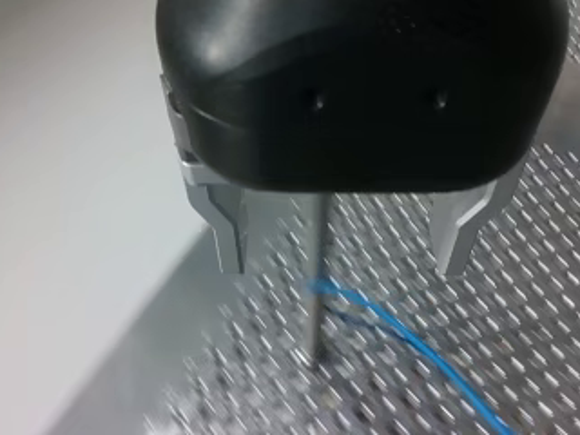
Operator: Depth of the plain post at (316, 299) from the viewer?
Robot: 28.3 cm
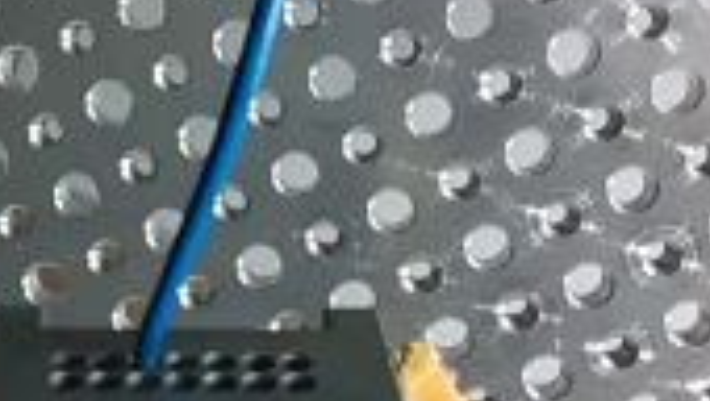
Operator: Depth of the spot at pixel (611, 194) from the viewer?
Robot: 25.1 cm
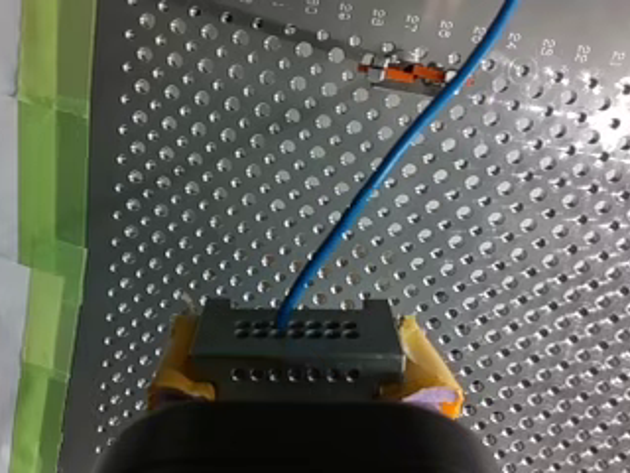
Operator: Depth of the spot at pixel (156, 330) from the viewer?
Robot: 43.5 cm
